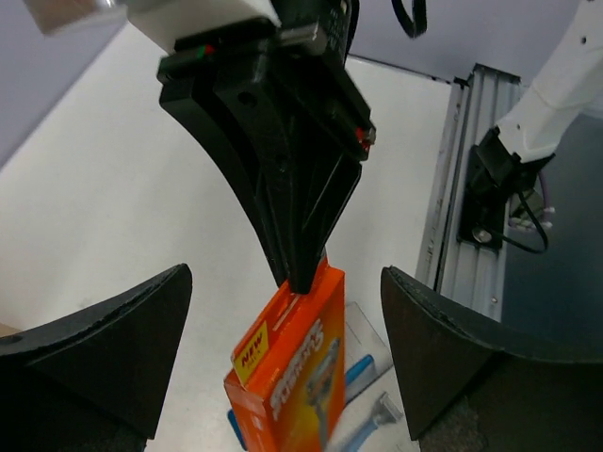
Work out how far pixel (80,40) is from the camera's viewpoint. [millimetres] The camera is 708 mm from pixel (80,40).
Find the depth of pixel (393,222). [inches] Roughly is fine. About 23 in.
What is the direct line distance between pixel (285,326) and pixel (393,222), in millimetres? They're about 431 mm apart.
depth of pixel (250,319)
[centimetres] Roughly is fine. Approximately 52 cm.
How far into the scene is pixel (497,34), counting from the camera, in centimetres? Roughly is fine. Its depth is about 69 cm.
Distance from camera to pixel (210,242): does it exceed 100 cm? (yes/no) No
